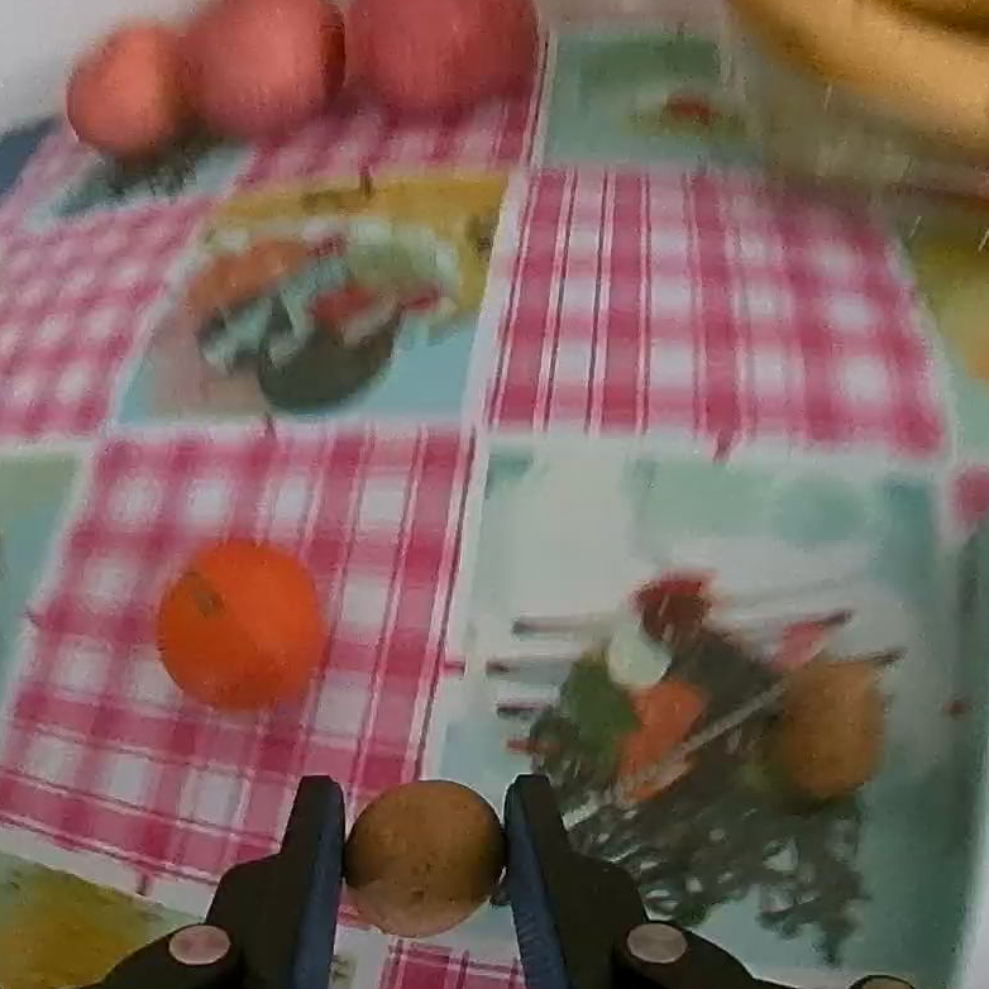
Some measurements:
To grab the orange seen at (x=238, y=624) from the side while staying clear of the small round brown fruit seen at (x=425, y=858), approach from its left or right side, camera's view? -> left
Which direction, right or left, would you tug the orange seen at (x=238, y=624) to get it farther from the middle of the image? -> left
